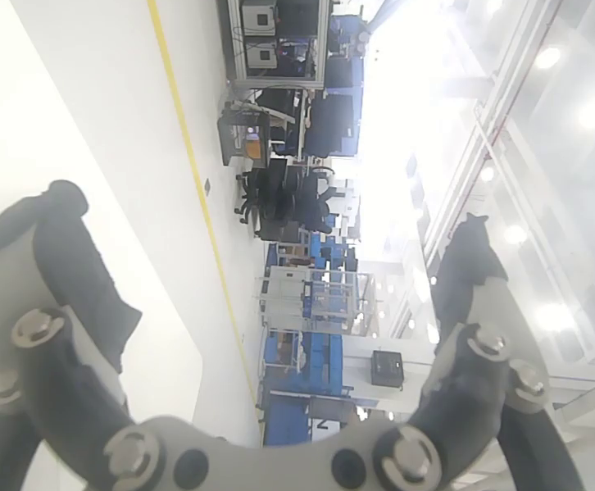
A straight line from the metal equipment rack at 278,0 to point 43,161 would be 2.99 m long.
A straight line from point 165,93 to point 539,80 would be 5.40 m long.
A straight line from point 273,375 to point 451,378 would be 6.30 m long.
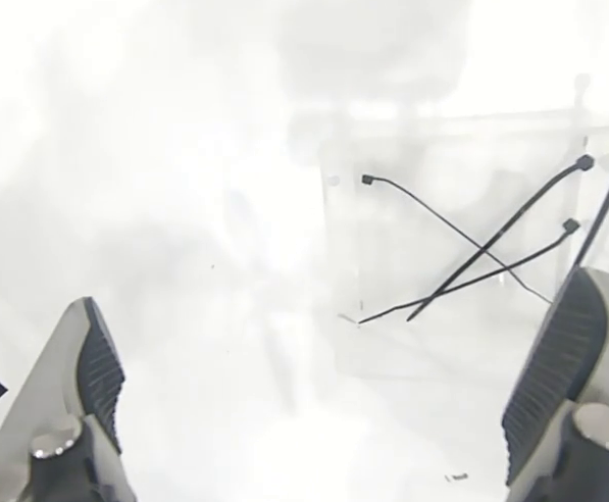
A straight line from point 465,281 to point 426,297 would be 0.02 m long.
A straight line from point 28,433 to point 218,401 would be 0.18 m long.
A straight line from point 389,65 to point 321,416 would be 0.18 m long.
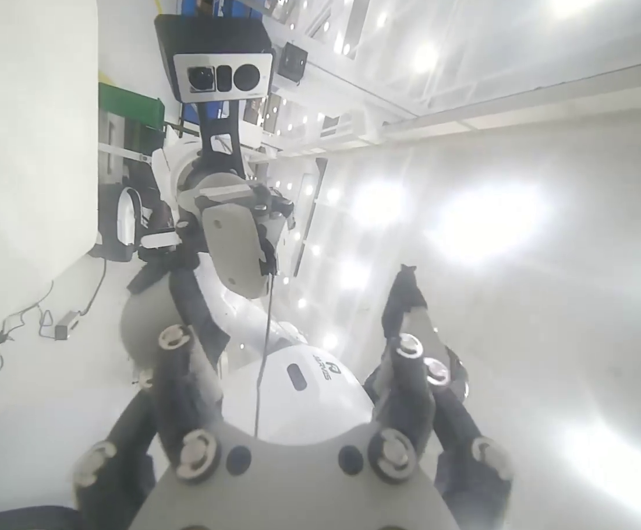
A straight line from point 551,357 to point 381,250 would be 2.11 m long.
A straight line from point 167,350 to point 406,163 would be 3.89 m long.
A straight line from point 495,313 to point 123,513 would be 2.91 m long.
